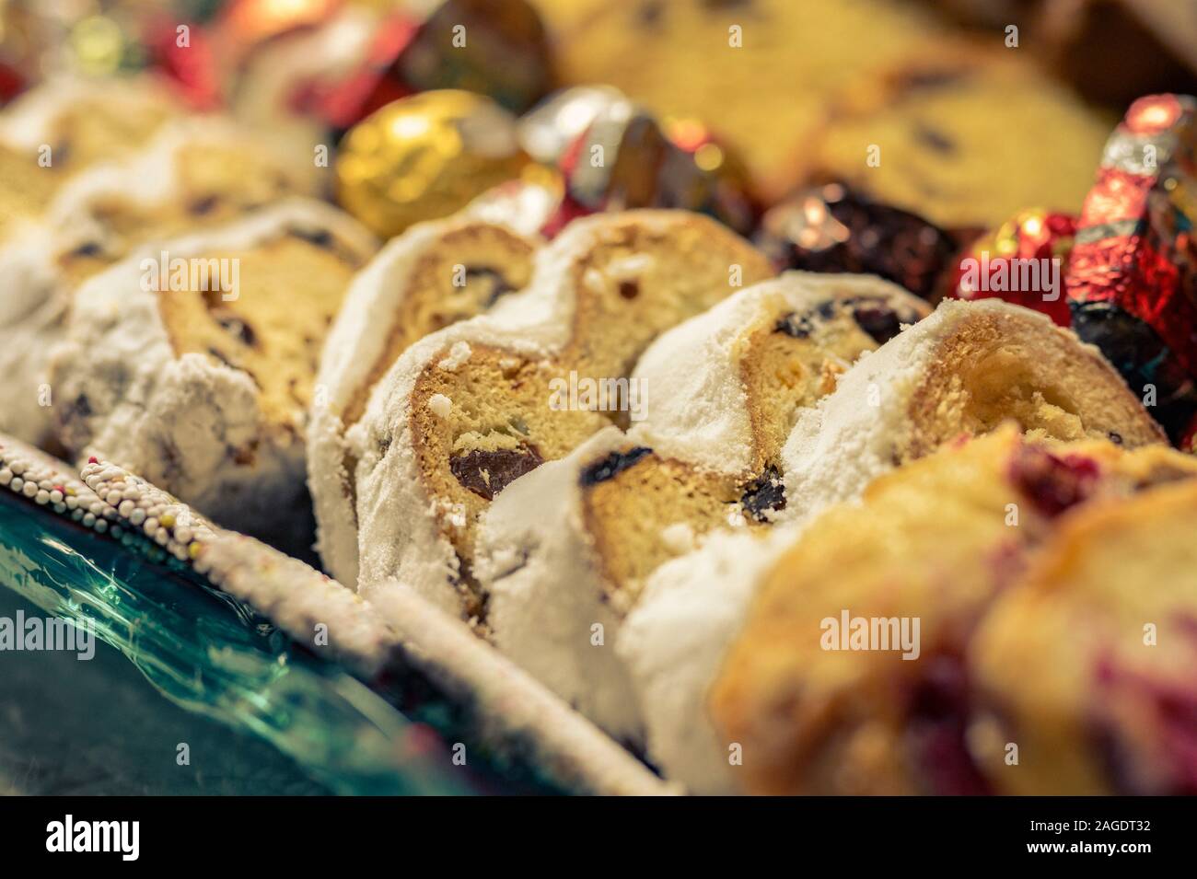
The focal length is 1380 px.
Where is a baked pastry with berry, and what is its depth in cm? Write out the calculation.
Location: (667, 472)
Edge pixels: (505, 652), (846, 275)
Span in pixels = √((846 − 505)² + (652 − 275)²) = 508 px
True span ≈ 7.0 cm
Depth = focal length × true span / span in pixels = 1380 × 7.0 / 508 = 19.0 cm
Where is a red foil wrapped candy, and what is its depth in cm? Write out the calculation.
Location: (1021, 264)
Edge pixels: (952, 286), (1072, 248)
Span in pixels = √((1072 − 952)² + (286 − 248)²) = 126 px
True span ≈ 2.1 cm
Depth = focal length × true span / span in pixels = 1380 × 2.1 / 126 = 23.0 cm
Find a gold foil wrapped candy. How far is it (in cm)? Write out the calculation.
Location: (425, 159)
Edge pixels: (339, 190), (514, 126)
Span in pixels = √((514 − 339)² + (190 − 126)²) = 186 px
True span ≈ 3.9 cm
Depth = focal length × true span / span in pixels = 1380 × 3.9 / 186 = 28.9 cm
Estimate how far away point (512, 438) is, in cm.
20.5
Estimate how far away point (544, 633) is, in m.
0.180
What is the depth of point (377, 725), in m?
0.172
